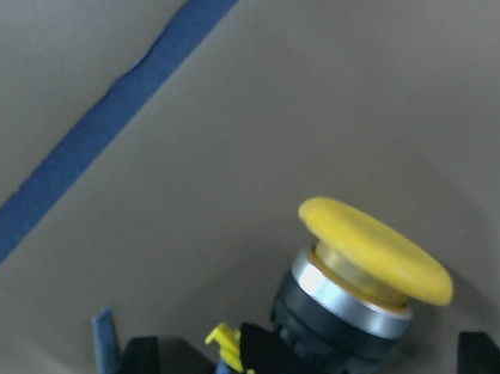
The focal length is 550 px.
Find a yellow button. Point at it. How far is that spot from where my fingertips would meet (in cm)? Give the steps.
Where the fingertips would meet: pixel (304, 353), depth ≈ 16.0 cm
Yellow button: pixel (363, 251), depth ≈ 11.5 cm
Forward = object depth - fingertip depth = 11.5 - 16.0 = -4.5 cm
Right of the fingertips ≈ 0.9 cm
Down from the fingertips ≈ -3.8 cm
Straight-line distance = sqrt(forward^2 + right^2 + down^2) = sqrt((-4.5)^2 + 0.9^2 + (-3.8)^2) = 6.0 cm
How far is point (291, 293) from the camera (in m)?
0.125
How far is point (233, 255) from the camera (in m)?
0.149
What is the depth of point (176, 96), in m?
0.147
